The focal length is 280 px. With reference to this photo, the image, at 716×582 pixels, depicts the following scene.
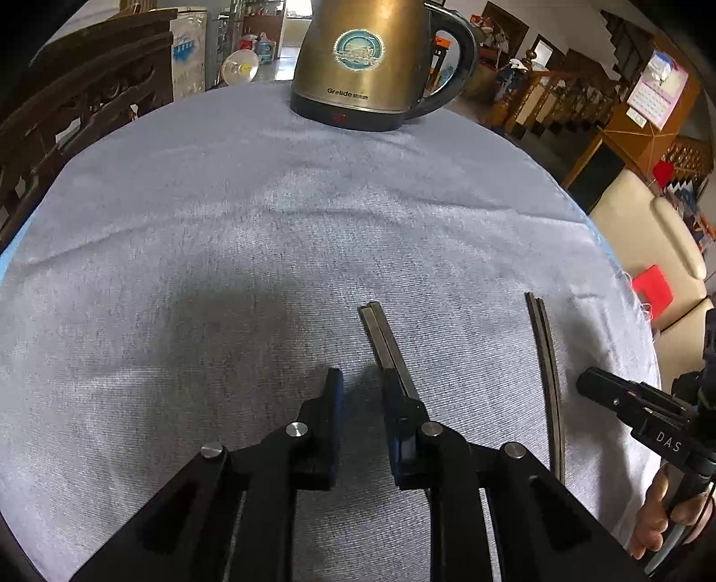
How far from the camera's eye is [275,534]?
4.1 cm

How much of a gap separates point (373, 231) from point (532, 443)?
0.179m

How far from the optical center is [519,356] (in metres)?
0.163

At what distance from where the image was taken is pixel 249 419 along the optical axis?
0.111 m

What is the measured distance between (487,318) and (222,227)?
0.612 feet

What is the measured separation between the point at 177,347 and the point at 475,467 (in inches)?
5.44

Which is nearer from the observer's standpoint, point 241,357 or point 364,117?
point 241,357

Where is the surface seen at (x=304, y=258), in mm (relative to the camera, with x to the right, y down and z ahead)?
(-31, -29, 161)

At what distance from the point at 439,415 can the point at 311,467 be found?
3.42 inches

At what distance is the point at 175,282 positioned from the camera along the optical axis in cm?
13.3

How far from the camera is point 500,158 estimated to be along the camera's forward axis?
0.342 metres

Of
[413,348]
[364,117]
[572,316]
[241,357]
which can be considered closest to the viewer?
[241,357]

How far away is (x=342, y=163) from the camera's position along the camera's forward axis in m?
0.222

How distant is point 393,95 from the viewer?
241 millimetres

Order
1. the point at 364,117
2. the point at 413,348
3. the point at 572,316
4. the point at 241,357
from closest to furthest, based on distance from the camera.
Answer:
1. the point at 241,357
2. the point at 413,348
3. the point at 572,316
4. the point at 364,117

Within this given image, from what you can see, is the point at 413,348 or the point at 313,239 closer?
the point at 413,348

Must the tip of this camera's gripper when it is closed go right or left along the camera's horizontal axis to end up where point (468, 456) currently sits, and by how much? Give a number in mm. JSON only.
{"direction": "right", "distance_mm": 30}

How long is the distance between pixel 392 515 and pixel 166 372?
130 mm

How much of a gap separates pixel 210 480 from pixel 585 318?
1.015 ft

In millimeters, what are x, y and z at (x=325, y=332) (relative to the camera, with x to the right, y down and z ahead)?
(-16, 13, 141)

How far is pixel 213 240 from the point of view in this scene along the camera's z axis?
15.3cm

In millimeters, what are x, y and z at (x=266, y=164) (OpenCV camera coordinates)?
(-77, -121, 201)

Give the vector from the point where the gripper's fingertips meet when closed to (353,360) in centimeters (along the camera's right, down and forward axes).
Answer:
(-0.2, -0.8, 0.7)

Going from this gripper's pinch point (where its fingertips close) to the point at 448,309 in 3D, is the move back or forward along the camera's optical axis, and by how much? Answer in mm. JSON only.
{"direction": "forward", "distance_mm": 37}

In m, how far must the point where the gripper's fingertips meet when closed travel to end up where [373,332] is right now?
0.028

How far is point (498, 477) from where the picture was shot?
5.6 cm

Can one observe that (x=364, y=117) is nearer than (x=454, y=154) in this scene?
Yes
